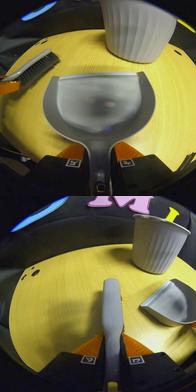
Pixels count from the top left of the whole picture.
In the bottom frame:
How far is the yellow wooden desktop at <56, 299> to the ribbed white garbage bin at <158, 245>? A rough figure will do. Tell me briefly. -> Close to 36 cm.
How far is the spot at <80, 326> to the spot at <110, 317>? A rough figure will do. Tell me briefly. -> Close to 10 cm.
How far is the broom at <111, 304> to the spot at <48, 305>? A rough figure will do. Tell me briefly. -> Close to 20 cm.
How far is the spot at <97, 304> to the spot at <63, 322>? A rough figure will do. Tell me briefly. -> Close to 10 cm.
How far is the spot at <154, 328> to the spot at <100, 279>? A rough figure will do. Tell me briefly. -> Close to 23 cm.
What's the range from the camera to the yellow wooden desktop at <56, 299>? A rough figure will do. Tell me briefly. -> The depth is 24 cm.
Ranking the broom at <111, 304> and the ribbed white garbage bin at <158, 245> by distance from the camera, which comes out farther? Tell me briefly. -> The ribbed white garbage bin lies farther out.
